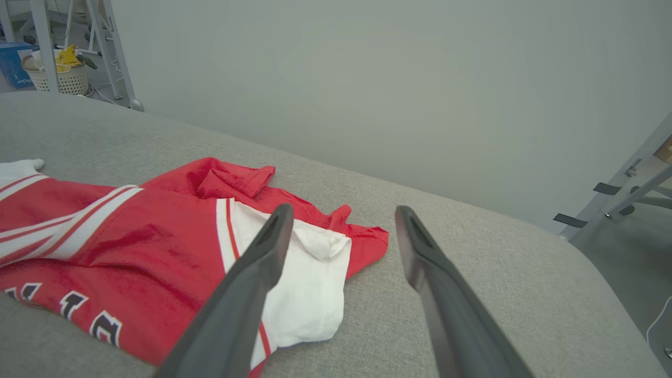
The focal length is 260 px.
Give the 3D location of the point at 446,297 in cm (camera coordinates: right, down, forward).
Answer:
(2.9, 2.9, 6.6)

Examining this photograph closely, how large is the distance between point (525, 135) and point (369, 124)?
0.992 feet

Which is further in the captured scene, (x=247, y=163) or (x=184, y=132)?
(x=184, y=132)

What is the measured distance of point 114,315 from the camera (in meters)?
0.164

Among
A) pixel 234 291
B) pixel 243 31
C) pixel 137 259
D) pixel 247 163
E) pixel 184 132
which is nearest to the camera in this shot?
pixel 234 291

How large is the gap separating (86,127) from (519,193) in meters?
0.793

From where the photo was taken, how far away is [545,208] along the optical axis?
549 millimetres

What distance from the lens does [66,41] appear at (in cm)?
177.6

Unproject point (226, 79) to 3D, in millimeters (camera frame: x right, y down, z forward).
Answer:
(-260, -261, 614)

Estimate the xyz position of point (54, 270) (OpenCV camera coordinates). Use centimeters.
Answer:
(-20.7, 6.1, 18.0)

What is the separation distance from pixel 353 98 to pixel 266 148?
0.761 feet

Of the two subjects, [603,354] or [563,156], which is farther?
[563,156]

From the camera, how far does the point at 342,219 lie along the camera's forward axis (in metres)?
0.269

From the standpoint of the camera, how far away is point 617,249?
112.7cm

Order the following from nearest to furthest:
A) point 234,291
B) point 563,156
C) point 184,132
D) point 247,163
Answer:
point 234,291
point 247,163
point 184,132
point 563,156

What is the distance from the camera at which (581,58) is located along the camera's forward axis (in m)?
0.392

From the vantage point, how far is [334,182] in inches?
14.46

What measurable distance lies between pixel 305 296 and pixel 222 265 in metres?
0.065

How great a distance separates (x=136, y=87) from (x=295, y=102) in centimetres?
50.4

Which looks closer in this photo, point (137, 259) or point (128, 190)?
point (137, 259)

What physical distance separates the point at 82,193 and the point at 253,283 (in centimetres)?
26.9

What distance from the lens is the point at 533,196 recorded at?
54.3 cm

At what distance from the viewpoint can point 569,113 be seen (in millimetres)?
440
